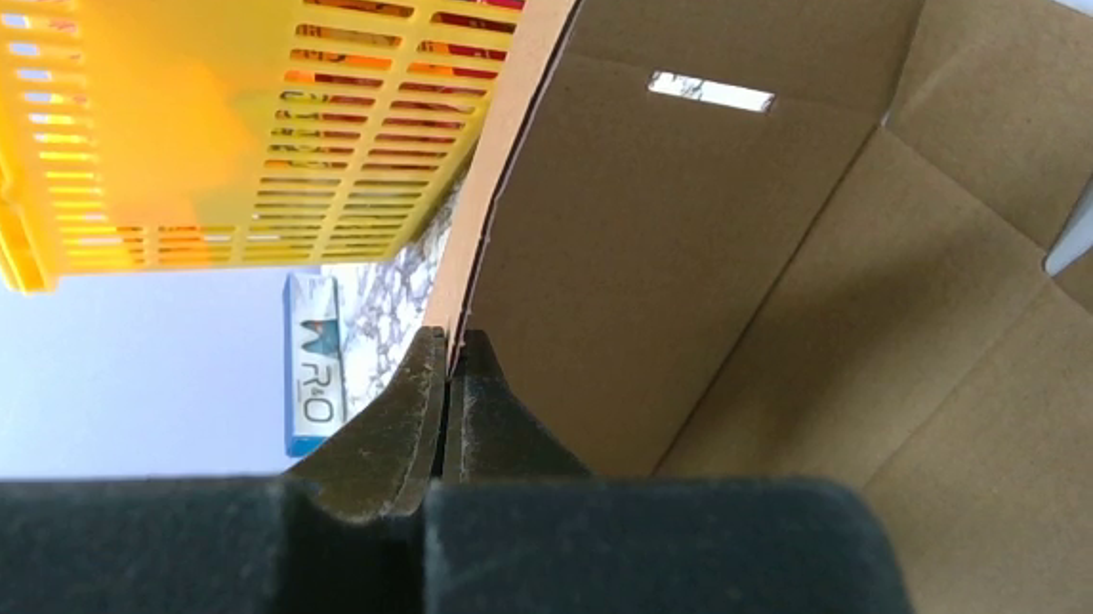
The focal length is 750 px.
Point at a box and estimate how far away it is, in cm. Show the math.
Pixel: (315, 403)
Endpoints: (287, 366), (340, 366)
Size in pixels = 340 − 287 = 53 px
Real size ≈ 4.9 cm
Depth = focal length × real size / size in pixels = 750 × 4.9 / 53 = 69.3 cm
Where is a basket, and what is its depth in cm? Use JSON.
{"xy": [205, 54], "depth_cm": 28.7}
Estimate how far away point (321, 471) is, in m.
0.080
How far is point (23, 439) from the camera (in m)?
0.733
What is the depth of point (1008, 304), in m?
0.136
